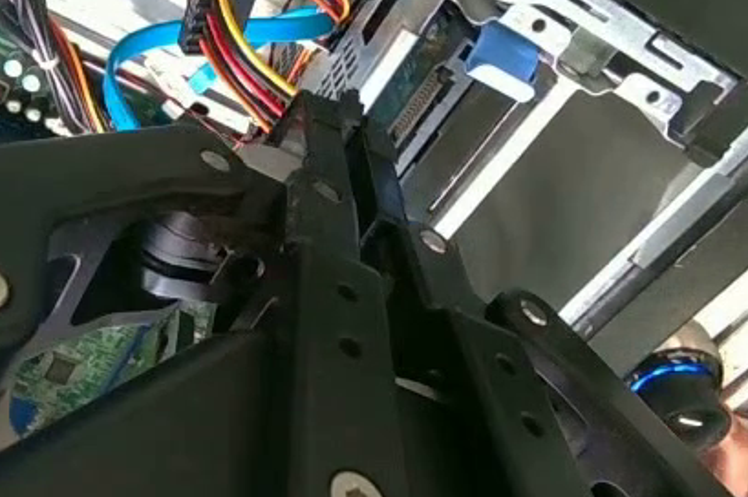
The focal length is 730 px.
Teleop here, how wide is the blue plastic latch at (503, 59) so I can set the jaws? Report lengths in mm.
15
